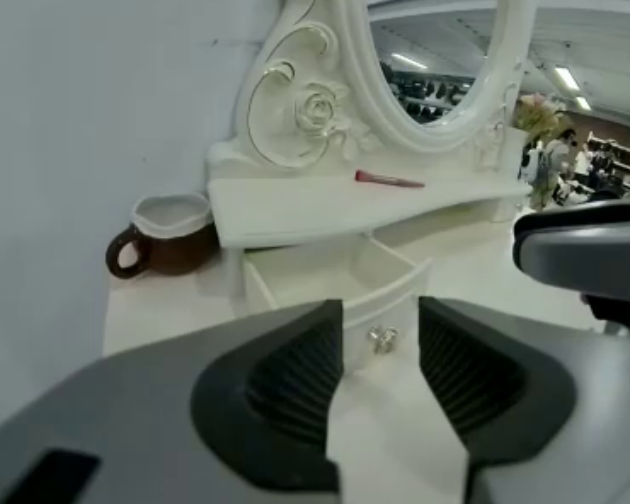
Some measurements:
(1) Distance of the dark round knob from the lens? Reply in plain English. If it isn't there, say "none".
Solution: none
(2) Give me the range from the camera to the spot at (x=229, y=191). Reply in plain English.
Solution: The image puts the spot at (x=229, y=191) at a depth of 29.1 centimetres.
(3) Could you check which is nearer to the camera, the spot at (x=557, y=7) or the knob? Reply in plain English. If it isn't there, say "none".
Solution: Between the spot at (x=557, y=7) and the knob, the one that comes first in depth is the knob.
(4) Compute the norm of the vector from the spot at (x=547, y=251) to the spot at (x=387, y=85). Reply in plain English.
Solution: Between the spot at (x=547, y=251) and the spot at (x=387, y=85), the distance is 32.9 centimetres.
